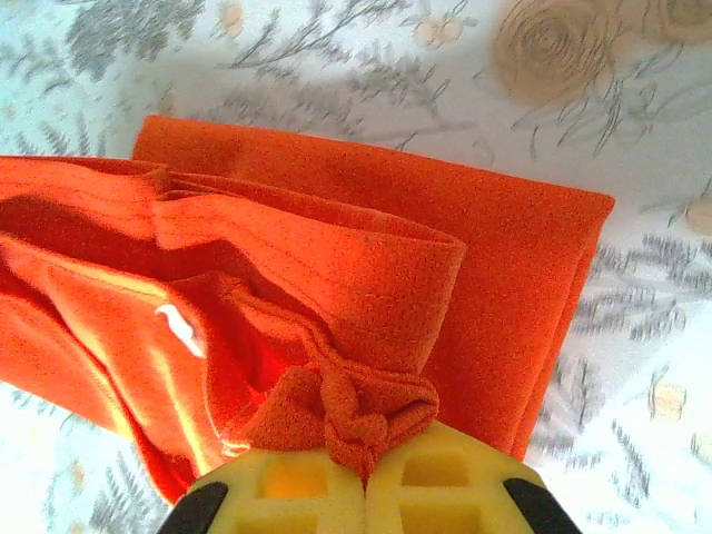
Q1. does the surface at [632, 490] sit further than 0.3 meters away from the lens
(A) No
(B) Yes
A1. A

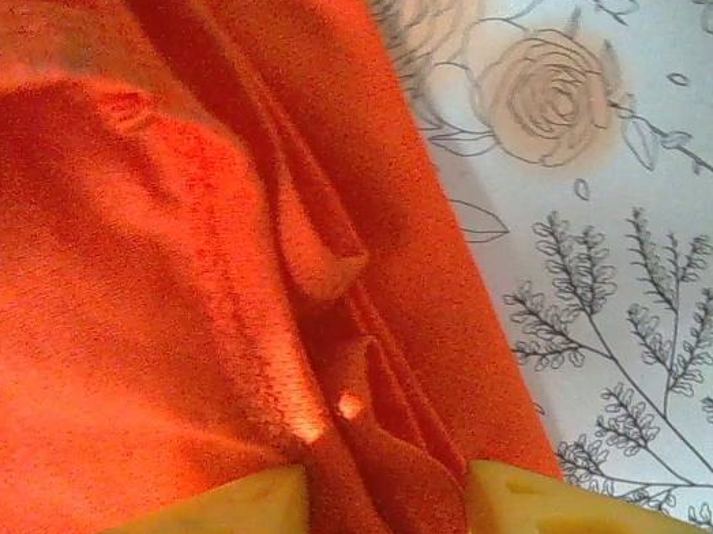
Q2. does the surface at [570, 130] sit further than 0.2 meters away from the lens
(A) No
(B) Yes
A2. A

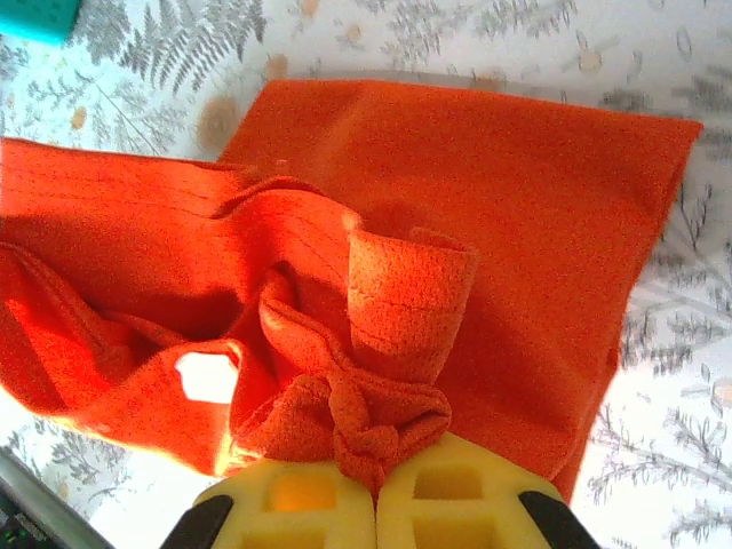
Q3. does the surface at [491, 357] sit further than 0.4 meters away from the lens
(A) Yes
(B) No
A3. B

